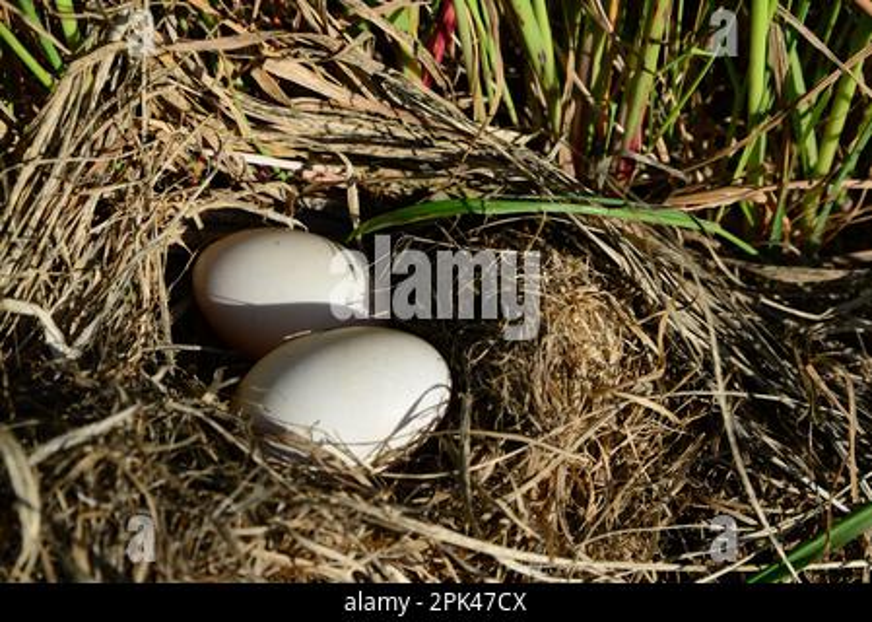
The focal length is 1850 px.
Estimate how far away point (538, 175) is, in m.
0.541
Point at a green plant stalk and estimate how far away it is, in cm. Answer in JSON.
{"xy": [548, 208], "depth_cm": 52.1}
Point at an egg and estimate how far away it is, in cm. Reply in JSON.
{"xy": [348, 391], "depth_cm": 48.6}
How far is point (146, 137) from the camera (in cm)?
53.0
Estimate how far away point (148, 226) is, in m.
0.521
